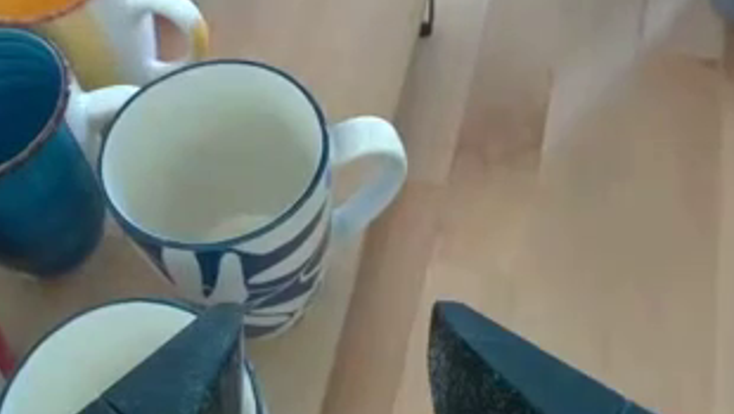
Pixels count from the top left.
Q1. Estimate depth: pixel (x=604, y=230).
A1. Close to 0.429m.

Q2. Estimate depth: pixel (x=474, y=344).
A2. Close to 0.092m.

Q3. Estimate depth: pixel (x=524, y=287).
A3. Close to 0.413m.

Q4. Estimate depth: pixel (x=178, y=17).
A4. Close to 0.358m.

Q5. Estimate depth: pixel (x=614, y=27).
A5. Close to 0.507m.

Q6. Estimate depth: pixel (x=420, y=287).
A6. Close to 0.414m.

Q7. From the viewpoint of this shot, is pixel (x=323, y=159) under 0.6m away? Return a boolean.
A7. true

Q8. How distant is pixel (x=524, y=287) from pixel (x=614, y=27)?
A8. About 0.197m apart.

